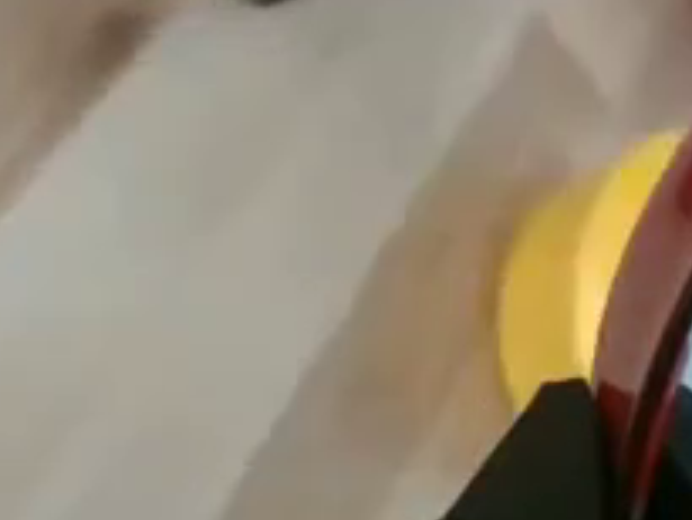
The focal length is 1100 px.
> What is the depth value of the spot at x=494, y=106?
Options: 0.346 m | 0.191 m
0.346 m
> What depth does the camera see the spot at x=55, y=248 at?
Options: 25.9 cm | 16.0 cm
25.9 cm
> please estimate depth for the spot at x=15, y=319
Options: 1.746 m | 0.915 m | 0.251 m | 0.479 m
0.251 m
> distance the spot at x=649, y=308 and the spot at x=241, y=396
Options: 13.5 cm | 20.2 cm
20.2 cm
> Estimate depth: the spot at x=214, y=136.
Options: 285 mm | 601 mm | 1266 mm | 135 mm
285 mm
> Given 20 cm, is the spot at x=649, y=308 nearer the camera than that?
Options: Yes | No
Yes
